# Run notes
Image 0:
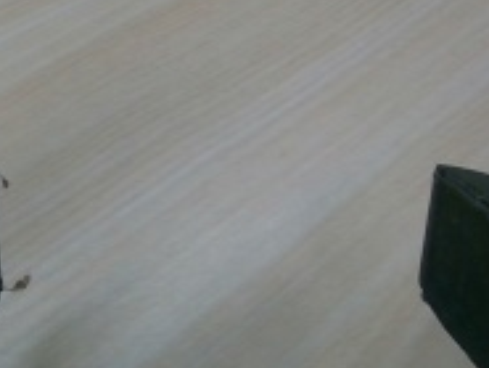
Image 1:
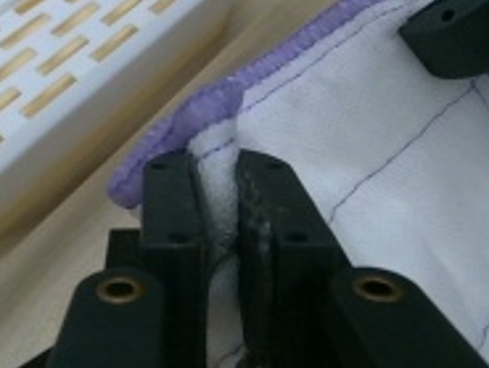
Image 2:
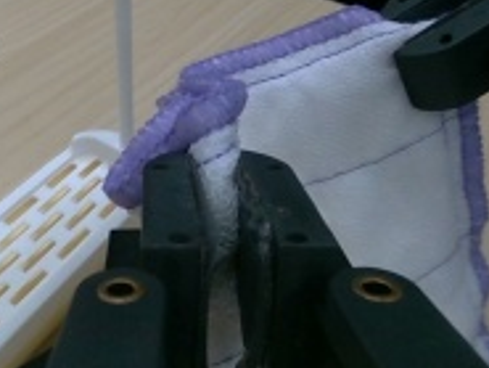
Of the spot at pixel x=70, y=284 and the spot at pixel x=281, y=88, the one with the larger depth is the spot at pixel x=70, y=284.
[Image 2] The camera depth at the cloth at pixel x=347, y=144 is 133 mm.
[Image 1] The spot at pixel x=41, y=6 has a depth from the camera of 192 mm.
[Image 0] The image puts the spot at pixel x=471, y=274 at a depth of 89 mm.
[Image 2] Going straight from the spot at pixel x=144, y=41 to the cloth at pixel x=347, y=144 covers 332 mm.
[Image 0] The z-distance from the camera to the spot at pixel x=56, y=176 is 136 mm.
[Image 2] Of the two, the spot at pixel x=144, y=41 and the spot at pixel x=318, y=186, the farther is the spot at pixel x=144, y=41.
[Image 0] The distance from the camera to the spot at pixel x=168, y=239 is 132 mm.
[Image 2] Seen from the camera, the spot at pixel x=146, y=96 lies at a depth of 384 mm.
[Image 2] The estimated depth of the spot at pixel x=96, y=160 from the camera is 317 mm.
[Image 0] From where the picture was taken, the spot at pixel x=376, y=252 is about 139 mm away.
